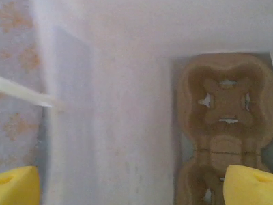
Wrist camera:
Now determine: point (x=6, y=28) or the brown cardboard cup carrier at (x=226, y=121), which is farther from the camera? point (x=6, y=28)
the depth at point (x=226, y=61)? roughly 29.3 cm
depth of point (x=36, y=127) roughly 57.1 cm
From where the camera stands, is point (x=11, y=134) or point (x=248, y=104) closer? point (x=248, y=104)
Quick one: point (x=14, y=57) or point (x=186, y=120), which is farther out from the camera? point (x=14, y=57)
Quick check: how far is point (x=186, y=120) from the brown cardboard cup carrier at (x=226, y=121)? roughly 4.8 cm
